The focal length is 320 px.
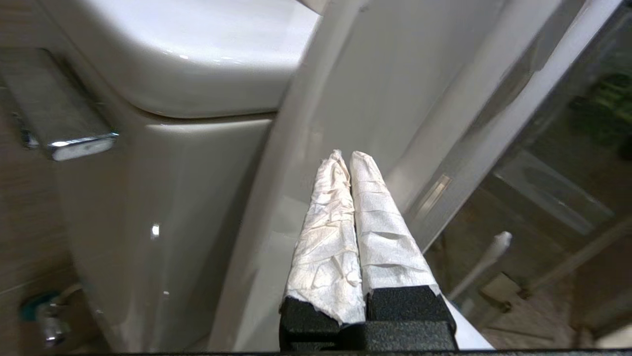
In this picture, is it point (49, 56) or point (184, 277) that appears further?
point (184, 277)

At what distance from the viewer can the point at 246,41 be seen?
15.8cm

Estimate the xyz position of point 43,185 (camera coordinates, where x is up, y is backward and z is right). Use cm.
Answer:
(-0.3, -37.2, -31.9)

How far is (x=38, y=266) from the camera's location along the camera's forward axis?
1.423 feet

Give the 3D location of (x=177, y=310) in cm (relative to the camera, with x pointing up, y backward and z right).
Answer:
(-9.8, -24.4, -10.5)

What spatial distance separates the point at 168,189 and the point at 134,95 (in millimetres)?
48

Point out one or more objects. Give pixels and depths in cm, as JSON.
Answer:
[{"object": "cistern", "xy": [187, 163], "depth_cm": 15.3}]

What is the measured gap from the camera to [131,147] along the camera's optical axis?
14.4cm

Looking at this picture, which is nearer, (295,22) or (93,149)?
(93,149)

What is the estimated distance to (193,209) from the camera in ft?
0.589

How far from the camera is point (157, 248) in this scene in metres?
0.184

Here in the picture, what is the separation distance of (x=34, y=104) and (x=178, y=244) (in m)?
0.098

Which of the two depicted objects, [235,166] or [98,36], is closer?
[98,36]

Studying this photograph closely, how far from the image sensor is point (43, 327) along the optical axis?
44.5 centimetres

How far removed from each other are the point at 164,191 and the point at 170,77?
5.8 centimetres

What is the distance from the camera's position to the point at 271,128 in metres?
0.180

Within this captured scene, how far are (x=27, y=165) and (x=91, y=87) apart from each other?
0.952ft

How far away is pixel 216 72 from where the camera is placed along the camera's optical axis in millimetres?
136
